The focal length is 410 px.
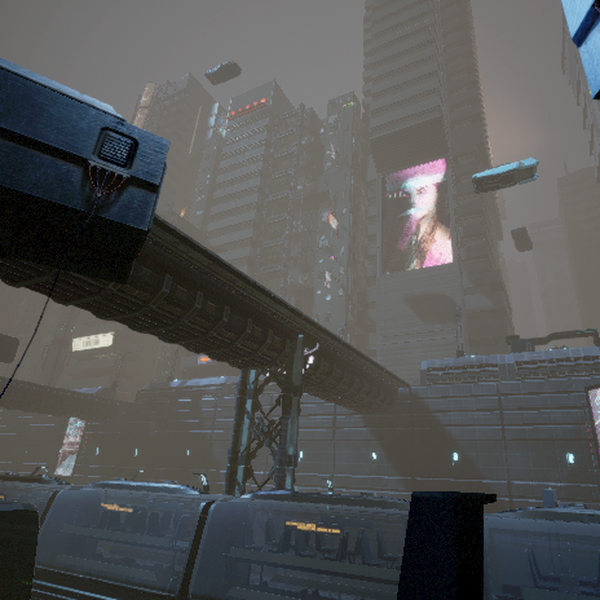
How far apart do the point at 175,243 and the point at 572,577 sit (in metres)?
14.3

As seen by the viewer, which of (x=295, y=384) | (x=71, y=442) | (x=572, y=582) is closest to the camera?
(x=572, y=582)

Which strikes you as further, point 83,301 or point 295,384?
point 295,384

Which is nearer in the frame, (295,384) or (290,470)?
(290,470)

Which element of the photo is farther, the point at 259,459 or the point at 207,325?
the point at 259,459

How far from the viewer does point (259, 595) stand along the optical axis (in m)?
11.9

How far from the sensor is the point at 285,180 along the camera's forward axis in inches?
2540

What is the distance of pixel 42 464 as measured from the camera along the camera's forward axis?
47.7 m

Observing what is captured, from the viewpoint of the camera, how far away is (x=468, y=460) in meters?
25.6

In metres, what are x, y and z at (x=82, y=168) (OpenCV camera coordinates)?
(-2.21, -1.35, 4.51)

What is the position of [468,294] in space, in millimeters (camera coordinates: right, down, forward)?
(18824, -648, 44225)

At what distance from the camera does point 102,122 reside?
15.6ft

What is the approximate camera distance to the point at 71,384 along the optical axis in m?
70.8

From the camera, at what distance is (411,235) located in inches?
2721

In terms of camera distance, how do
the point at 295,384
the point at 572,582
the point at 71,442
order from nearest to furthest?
the point at 572,582 < the point at 295,384 < the point at 71,442

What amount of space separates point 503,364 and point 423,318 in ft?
51.7

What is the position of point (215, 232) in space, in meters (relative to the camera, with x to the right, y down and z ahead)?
(-12.43, -10.23, 63.98)

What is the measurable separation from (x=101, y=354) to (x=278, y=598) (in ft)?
224

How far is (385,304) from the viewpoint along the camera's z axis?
45.3 metres

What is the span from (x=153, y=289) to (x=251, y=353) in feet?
18.0

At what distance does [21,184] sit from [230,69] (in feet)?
168

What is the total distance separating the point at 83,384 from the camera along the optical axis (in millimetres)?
69181

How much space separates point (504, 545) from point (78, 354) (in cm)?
6988
